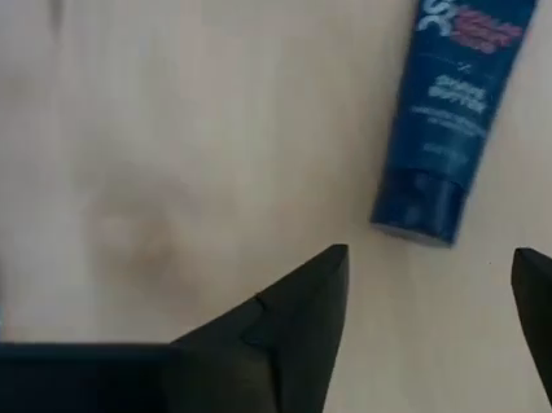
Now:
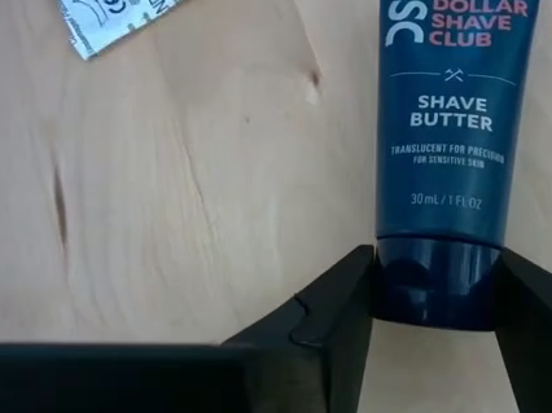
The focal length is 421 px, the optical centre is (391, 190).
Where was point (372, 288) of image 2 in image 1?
on the gripper
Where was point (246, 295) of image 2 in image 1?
[237, 120]
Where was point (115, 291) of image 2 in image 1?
[110, 88]
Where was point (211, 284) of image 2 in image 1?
[206, 103]
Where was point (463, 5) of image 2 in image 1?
moved
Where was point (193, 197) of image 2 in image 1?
[201, 22]
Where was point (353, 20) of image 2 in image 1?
out of view
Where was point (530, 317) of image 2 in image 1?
on the gripper
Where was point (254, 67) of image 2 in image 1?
out of view
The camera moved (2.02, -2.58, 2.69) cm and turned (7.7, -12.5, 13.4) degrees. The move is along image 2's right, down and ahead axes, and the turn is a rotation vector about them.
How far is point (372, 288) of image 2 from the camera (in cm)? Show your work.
In image 1: it moves with the camera, so can't triangulate
Estimated depth ≈ 9.2 cm
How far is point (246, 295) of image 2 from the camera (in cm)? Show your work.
In image 1: (237, 120)
Lens distortion: small
With the camera's turn undone = (237, 120) rotated by (-7.7, 12.5, -13.4) degrees = (330, 204)
Parallax in y = 204 - 295 = -91 px
Pixels from centre = 204 - 190 = 14 px
Depth = (focal length × move down - pixels from centre × move ahead) / parallax = (421 × (-2.58) - 14 × 2.69) / (-91) = (-1086.18 - 37.66) / (-91) = -1123.84 / (-91) = 12.3 cm
